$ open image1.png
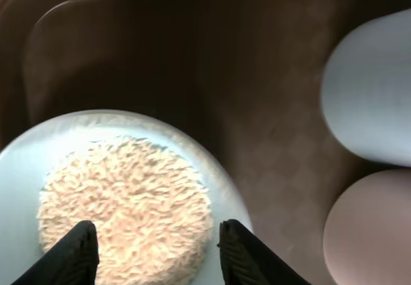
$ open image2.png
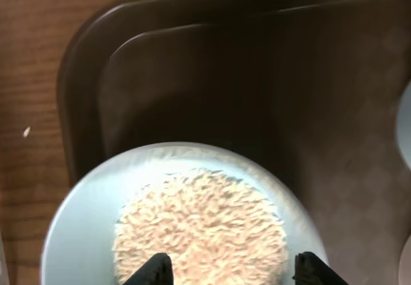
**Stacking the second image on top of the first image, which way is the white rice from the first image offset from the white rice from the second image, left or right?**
left

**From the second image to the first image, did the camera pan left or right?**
right

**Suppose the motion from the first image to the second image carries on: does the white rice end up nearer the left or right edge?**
right

